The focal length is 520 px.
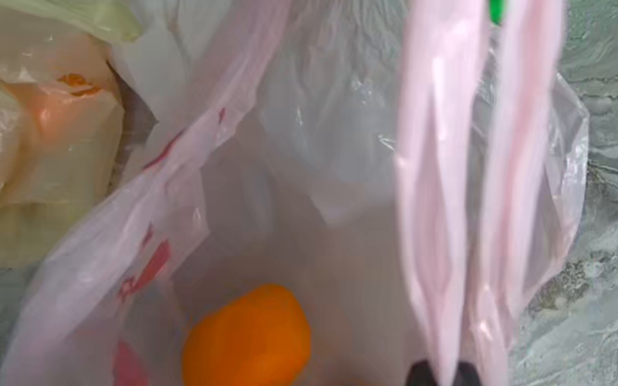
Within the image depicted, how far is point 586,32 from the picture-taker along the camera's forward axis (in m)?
0.466

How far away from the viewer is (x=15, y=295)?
43.4 centimetres

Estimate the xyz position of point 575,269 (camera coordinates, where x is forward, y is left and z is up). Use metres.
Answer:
(0.390, -0.212, -0.059)

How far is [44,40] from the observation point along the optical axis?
0.380 m

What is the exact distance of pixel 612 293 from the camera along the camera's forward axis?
0.380 metres

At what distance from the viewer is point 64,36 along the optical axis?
38.8cm

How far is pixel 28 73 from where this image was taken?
1.268ft

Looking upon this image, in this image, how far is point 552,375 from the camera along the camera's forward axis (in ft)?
1.207

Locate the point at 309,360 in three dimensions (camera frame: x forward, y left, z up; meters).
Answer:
(0.361, -0.005, -0.097)

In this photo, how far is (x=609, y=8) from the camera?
47.5cm

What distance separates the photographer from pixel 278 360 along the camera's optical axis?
1.092 feet
